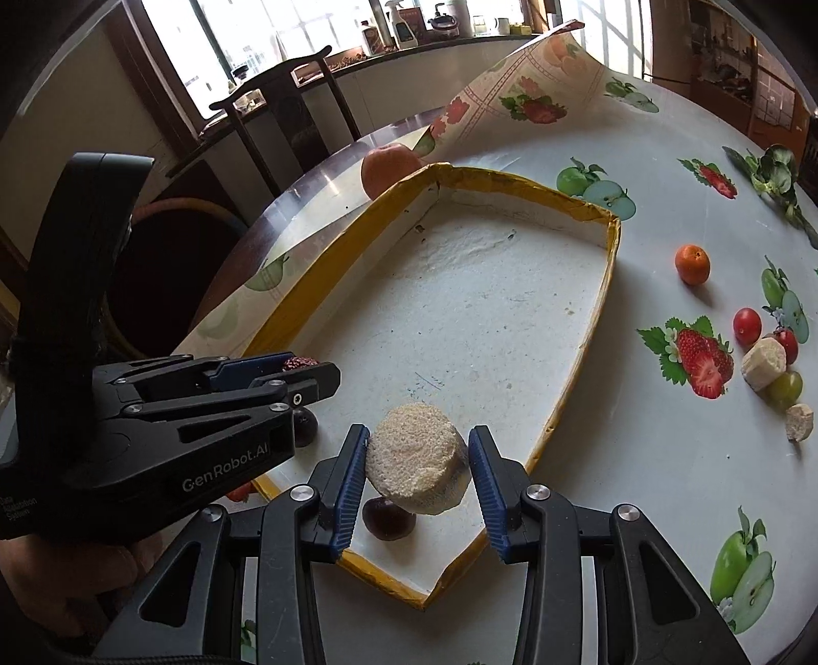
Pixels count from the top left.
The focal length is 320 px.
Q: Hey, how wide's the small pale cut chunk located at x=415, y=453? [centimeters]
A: 4.1 centimeters.
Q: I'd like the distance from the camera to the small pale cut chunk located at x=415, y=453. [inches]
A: 4.2 inches.
